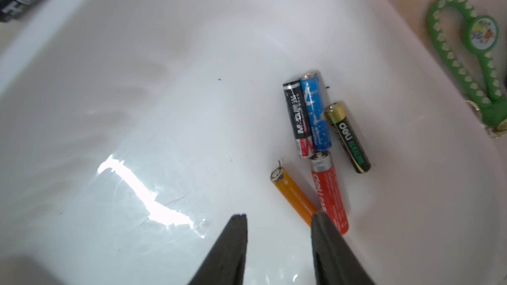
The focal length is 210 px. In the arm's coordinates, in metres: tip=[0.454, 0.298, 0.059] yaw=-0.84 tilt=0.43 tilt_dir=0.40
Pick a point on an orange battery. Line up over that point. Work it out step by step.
Orange battery: pixel (282, 181)
Spot straight below the gripper: (269, 194)
Gap right in the picture ~ 0.007 m
Gap up in the picture ~ 0.010 m
Picture right, in the arm's axes = (cos(yaw), sin(yaw)) = (cos(-0.84), sin(-0.84)) = (0.667, -0.745)
Picture up, in the arm's axes = (-sin(yaw), cos(yaw)) = (0.745, 0.667)
Move = gap right * picture right + gap up * picture up = 0.007 * (0.667, -0.745) + 0.010 * (0.745, 0.667) = (0.012, 0.001) m
Goal = tip + move = (0.454, 0.298) + (0.012, 0.001) = (0.466, 0.299) m
Length of the move = sqrt(0.012**2 + 0.001**2) = 0.012 m
Lined up before moving (within 0.02 m)? 0.012 < 0.02, so yes
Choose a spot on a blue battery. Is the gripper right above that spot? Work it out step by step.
Blue battery: pixel (321, 138)
Spot straight below the gripper: (269, 194)
Gap right in the picture ~ 0.029 m
Gap up in the picture ~ 0.034 m
Picture right, in the arm's axes = (cos(yaw), sin(yaw)) = (cos(-0.84), sin(-0.84)) = (0.667, -0.745)
Picture up, in the arm's axes = (-sin(yaw), cos(yaw)) = (0.745, 0.667)
Move = gap right * picture right + gap up * picture up = 0.029 * (0.667, -0.745) + 0.034 * (0.745, 0.667) = (0.045, 0.001) m
Goal = tip + move = (0.454, 0.298) + (0.045, 0.001) = (0.499, 0.299) m
Length of the move = sqrt(0.045**2 + 0.001**2) = 0.045 m
Lined up (within 0.02 m)? 0.045 >= 0.02, so no
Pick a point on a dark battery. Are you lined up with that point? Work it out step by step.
Dark battery: pixel (292, 88)
Spot straight below the gripper: (269, 194)
Gap right in the picture ~ 0.012 m
Gap up in the picture ~ 0.062 m
Picture right, in the arm's axes = (cos(yaw), sin(yaw)) = (cos(-0.84), sin(-0.84)) = (0.667, -0.745)
Picture up, in the arm's axes = (-sin(yaw), cos(yaw)) = (0.745, 0.667)
Move = gap right * picture right + gap up * picture up = 0.012 * (0.667, -0.745) + 0.062 * (0.745, 0.667) = (0.054, 0.032) m
Goal = tip + move = (0.454, 0.298) + (0.054, 0.032) = (0.508, 0.330) m
Length of the move = sqrt(0.054**2 + 0.032**2) = 0.063 m
Lined up (within 0.02 m)? 0.063 >= 0.02, so no
